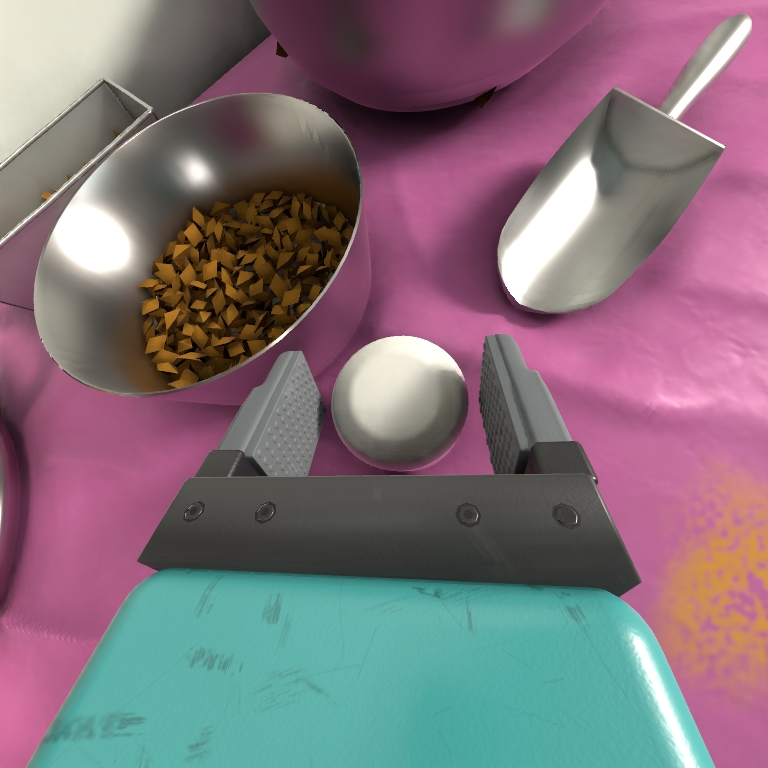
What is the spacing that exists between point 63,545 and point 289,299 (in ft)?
0.73

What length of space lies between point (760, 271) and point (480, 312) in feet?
0.51

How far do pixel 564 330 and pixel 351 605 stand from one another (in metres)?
0.19

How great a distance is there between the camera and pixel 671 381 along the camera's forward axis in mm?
161

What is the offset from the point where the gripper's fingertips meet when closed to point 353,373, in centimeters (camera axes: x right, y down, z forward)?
(-1.8, -0.2, -0.1)

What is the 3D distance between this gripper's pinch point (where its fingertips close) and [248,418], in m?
0.06

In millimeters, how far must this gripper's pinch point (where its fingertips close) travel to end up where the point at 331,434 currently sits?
74

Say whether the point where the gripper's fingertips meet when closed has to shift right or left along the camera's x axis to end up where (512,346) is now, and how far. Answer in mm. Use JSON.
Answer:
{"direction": "right", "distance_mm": 40}

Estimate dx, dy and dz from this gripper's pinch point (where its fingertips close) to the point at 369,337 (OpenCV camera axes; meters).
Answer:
(-0.015, -0.028, 0.068)

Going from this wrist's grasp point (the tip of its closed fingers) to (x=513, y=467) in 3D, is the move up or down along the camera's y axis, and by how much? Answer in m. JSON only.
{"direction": "down", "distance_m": 0.026}

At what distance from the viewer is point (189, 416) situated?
0.690ft

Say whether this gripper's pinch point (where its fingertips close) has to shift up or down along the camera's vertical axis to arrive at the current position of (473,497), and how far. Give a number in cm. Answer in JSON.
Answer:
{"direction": "down", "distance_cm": 2.6}

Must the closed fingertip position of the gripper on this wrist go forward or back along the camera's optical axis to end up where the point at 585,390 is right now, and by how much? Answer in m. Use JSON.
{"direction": "forward", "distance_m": 0.033}

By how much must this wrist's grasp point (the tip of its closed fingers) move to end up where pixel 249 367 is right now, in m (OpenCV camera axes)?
(-0.066, -0.005, 0.005)

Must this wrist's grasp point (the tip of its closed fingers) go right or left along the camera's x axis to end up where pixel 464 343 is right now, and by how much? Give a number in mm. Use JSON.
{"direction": "right", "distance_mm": 45}

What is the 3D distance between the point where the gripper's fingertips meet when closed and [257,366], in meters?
0.07

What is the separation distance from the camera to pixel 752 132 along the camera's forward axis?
196 millimetres

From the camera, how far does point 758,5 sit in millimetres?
219

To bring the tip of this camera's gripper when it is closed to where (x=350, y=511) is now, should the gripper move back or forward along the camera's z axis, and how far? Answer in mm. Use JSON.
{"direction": "back", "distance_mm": 69}

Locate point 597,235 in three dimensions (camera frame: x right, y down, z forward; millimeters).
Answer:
(136, -95, 189)
